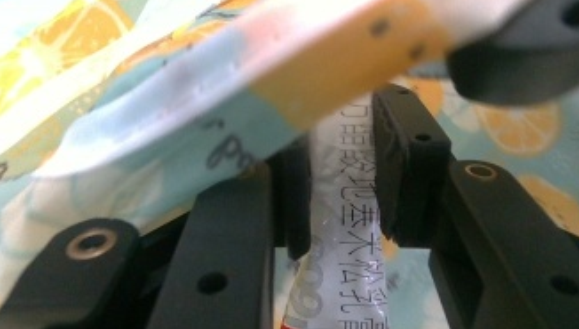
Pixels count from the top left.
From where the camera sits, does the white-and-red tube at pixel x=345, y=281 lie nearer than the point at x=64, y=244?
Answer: No.
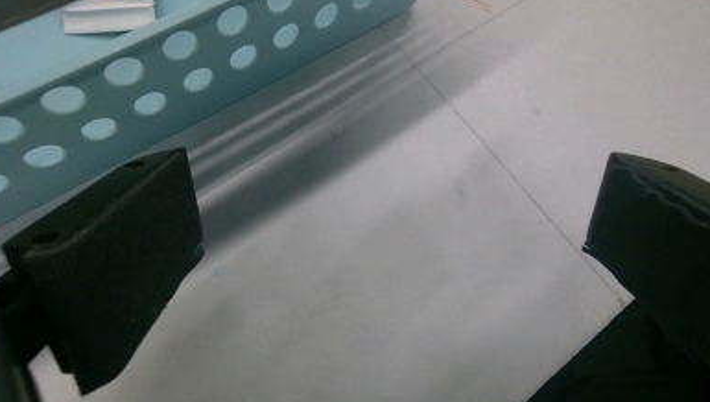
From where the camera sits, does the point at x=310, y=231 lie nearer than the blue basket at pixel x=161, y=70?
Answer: No.
